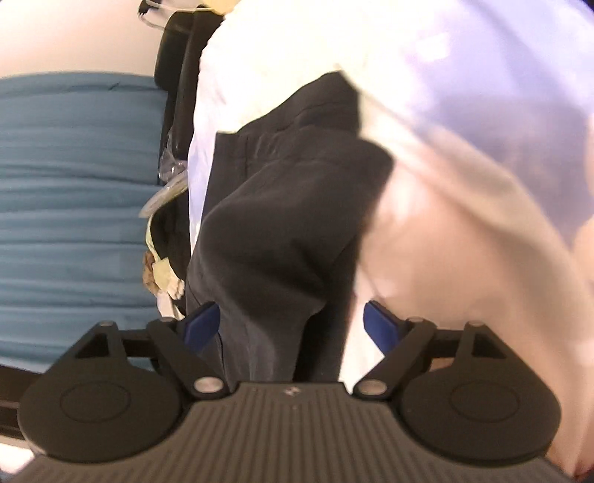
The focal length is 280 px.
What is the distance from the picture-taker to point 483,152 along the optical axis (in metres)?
0.11

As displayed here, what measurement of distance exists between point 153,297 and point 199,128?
1.16m

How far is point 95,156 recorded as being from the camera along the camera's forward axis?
3.709 ft

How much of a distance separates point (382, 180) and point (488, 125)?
0.216 feet

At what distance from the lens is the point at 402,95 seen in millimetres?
144

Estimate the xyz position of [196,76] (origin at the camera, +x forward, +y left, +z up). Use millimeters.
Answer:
(757, 318, 548)

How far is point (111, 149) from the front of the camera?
1.18m

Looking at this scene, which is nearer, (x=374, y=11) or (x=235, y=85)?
(x=374, y=11)

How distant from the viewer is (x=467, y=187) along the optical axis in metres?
0.12

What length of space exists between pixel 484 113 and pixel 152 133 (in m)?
1.59

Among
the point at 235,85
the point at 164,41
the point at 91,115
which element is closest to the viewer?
the point at 235,85

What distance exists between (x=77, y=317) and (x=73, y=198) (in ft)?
2.01

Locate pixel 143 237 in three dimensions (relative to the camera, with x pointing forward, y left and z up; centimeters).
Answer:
(130.4, 78.4, 2.3)

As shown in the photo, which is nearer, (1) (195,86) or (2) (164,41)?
(1) (195,86)

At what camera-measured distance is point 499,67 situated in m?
0.09

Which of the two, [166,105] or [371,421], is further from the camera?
[166,105]

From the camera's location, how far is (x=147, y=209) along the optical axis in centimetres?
102.8

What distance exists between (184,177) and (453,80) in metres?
1.08

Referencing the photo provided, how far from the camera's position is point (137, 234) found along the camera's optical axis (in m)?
1.28

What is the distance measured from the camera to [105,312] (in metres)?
1.16

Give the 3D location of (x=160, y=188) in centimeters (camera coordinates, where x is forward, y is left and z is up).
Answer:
(132.0, 70.0, 28.4)

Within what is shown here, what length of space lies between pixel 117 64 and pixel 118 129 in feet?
1.29

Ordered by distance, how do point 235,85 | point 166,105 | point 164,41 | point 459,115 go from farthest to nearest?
point 166,105 > point 164,41 > point 235,85 > point 459,115
